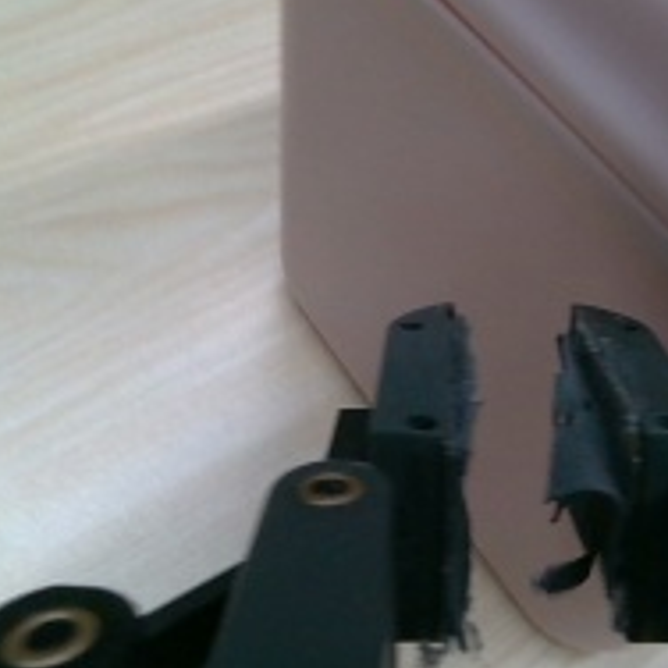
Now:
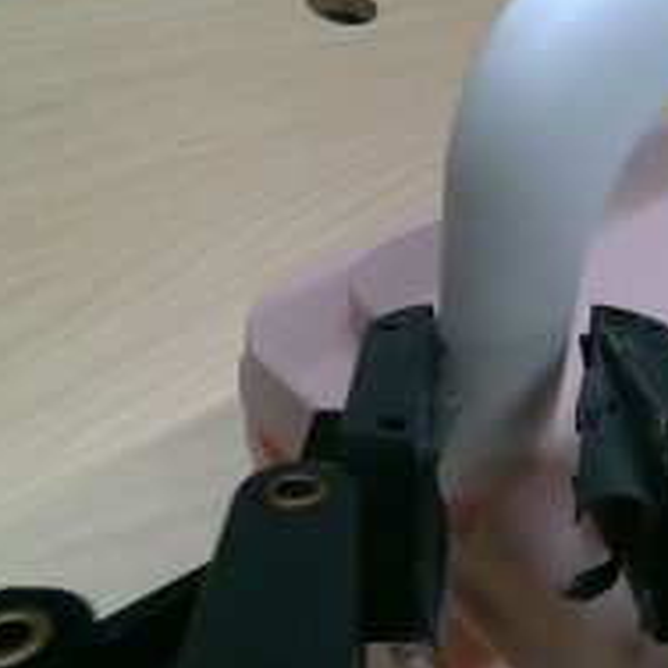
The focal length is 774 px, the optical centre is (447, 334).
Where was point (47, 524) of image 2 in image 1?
[51, 194]
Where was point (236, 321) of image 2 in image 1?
[274, 24]
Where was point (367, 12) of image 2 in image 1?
out of view
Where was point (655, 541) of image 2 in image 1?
on the gripper
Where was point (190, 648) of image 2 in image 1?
on the gripper
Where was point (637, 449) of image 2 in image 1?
on the gripper
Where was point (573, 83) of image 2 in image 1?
out of view
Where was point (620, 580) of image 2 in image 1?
on the gripper
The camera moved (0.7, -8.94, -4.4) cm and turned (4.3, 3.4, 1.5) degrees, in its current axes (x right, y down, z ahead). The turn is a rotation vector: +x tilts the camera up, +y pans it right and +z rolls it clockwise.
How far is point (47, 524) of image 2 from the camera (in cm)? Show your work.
Same point in image 1: (51, 194)
Lens distortion: small
Without the rotation = (51, 194) rotated by (-4.3, -3.4, -1.5) degrees = (-7, 261)
Parallax in y = 261 − 524 = -263 px
Pixels from centre = 261 − 334 = -73 px
Depth = (focal length × move down − pixels from centre × move ahead) ÷ parallax = (774 × (-8.94) − (-73) × (-4.4)) ÷ (-263) = (-6919.56 − 321.2) ÷ (-263) = -7240.76 ÷ (-263) = 27.5 cm
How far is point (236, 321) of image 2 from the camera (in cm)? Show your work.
Same point in image 1: (274, 24)
Lens distortion: small
Without the rotation = (274, 24) rotated by (-4.3, -3.4, -1.5) degrees = (223, 91)
Parallax in y = 91 − 321 = -230 px
Pixels from centre = 91 − 334 = -243 px
Depth = (focal length × move down − pixels from centre × move ahead) ÷ parallax = (774 × (-8.94) − (-243) × (-4.4)) ÷ (-230) = (-6919.56 − 1069.2) ÷ (-230) = -7988.76 ÷ (-230) = 34.7 cm
